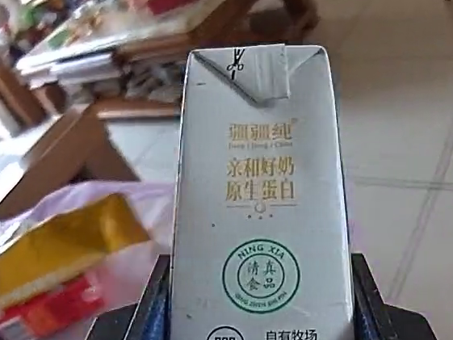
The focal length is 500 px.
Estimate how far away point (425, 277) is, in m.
1.12
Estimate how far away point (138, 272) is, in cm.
37.6
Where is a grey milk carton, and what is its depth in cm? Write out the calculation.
Pixel: (262, 284)
Edges: (171, 295), (351, 295)
Apparent size = 351 - 171 = 180 px
Real size ≈ 4.2 cm
Depth = focal length · real size / apparent size = 500 · 4.2 / 180 = 11.7 cm
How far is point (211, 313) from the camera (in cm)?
11.3
